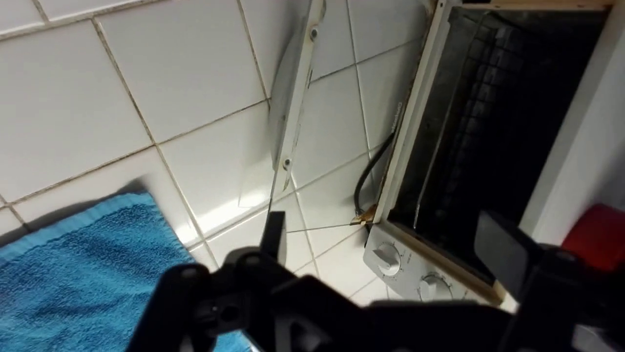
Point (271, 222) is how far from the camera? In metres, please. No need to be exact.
Approximately 0.15 metres.

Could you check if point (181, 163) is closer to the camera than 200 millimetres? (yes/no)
No

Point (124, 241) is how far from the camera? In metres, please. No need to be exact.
Around 0.32 metres.

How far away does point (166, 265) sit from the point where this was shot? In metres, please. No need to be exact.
It's roughly 0.35 metres from the lens.

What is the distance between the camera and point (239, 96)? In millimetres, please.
It's about 335 millimetres away.

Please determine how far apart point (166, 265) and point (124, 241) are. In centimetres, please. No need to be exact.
Around 5 centimetres.

